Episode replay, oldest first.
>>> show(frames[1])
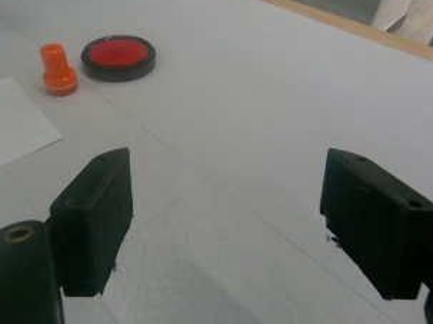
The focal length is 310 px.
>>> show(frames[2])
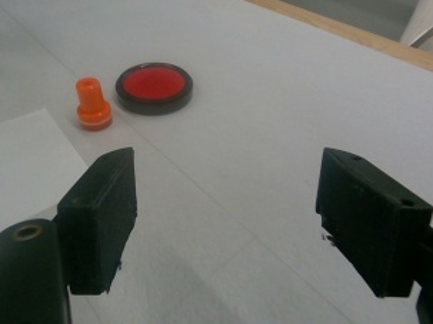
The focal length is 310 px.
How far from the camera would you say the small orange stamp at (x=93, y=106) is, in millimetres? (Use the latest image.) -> 236 millimeters.
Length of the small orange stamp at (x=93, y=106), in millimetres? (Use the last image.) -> 40 millimeters.
